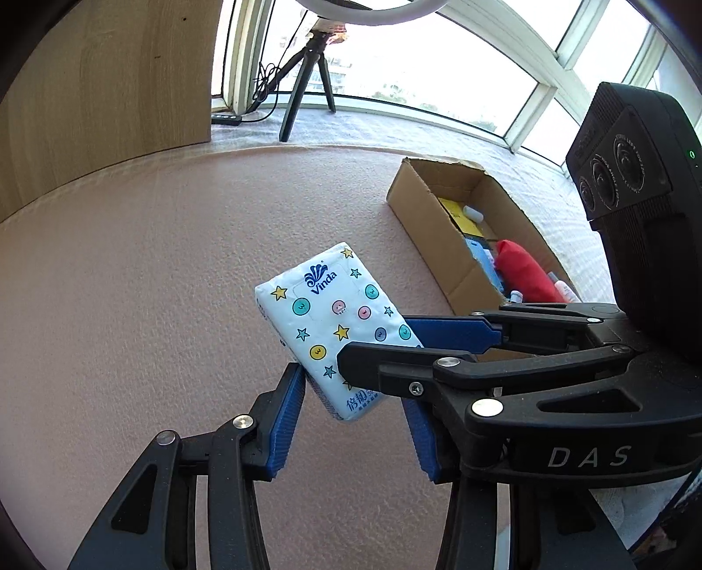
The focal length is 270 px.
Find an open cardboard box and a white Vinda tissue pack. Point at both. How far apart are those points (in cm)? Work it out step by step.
Open cardboard box: pixel (439, 237), depth ≈ 26.2 cm
White Vinda tissue pack: pixel (334, 325), depth ≈ 11.6 cm
Difference in the image plane ≈ 12.2 cm
Depth difference = 26.2 - 11.6 = 14.6 cm
Straight-line distance = √(difference in the image plane² + depth difference²) = √(12.2² + 14.6²) = 19.0 cm
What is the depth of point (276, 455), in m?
0.069
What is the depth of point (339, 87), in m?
0.477
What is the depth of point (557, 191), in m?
0.764
